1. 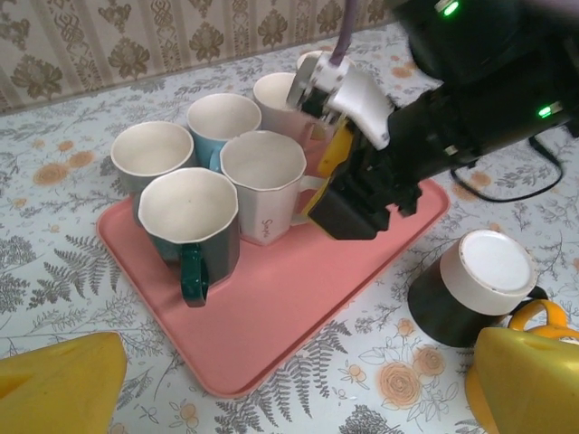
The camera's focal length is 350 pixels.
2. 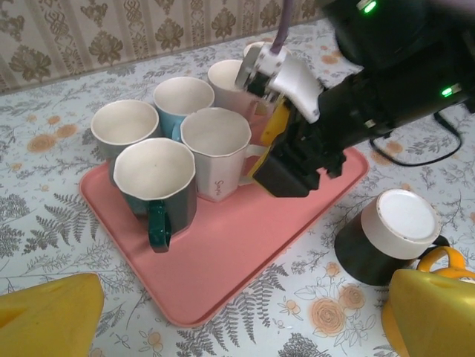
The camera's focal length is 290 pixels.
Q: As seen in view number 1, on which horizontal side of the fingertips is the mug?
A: left
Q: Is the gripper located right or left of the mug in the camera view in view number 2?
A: right
